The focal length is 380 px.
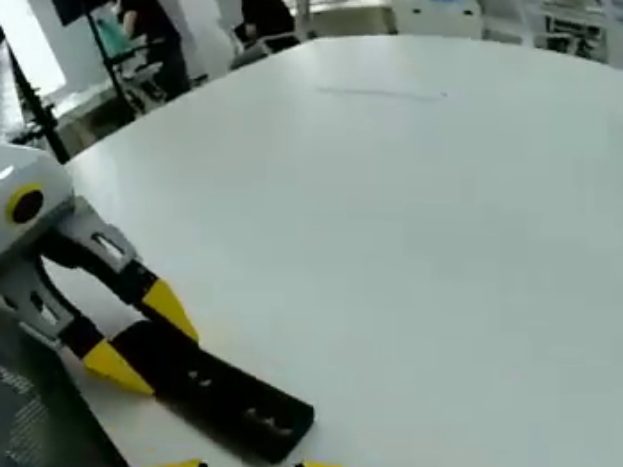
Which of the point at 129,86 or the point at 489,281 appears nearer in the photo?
the point at 489,281

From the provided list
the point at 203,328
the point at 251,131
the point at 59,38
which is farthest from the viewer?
the point at 59,38

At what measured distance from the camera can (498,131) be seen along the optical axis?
408 millimetres

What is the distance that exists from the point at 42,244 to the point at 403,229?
0.874 feet

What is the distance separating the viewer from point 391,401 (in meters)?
0.181

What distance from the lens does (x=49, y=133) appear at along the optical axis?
2.733 feet

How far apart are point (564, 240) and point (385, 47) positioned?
0.806 meters

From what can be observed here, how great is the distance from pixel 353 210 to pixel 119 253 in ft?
0.632

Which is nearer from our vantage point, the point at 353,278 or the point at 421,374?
the point at 421,374

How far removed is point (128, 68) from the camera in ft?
6.506

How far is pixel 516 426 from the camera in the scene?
15.3 centimetres

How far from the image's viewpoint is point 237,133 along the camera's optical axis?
21.54 inches

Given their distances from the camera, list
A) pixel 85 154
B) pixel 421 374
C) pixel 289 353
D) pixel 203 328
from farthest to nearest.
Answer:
pixel 85 154, pixel 203 328, pixel 289 353, pixel 421 374

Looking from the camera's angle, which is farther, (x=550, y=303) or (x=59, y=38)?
(x=59, y=38)

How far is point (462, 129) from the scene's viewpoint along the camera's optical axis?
1.387 ft

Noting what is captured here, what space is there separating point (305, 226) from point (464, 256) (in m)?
0.133

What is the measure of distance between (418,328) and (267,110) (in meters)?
0.490

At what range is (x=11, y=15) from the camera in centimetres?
256.9

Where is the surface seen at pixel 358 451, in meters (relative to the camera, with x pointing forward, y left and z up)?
(0.161, -0.027, -0.105)

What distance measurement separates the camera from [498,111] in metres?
0.455

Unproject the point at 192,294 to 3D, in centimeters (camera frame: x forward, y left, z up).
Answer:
(27.5, 9.0, -4.6)

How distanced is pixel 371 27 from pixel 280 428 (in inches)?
127.47

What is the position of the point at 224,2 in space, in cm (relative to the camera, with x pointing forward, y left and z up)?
(342.1, 79.8, 250.4)
